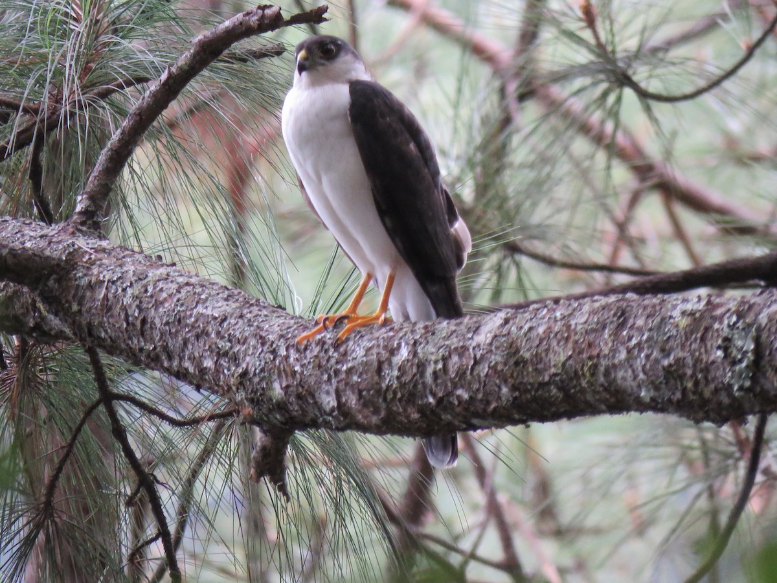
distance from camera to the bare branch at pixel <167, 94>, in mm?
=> 701 millimeters
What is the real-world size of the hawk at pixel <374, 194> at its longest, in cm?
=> 31.1 centimeters
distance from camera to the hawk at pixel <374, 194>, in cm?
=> 84.2 centimeters
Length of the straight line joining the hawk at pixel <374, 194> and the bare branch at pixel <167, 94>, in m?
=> 0.190 meters
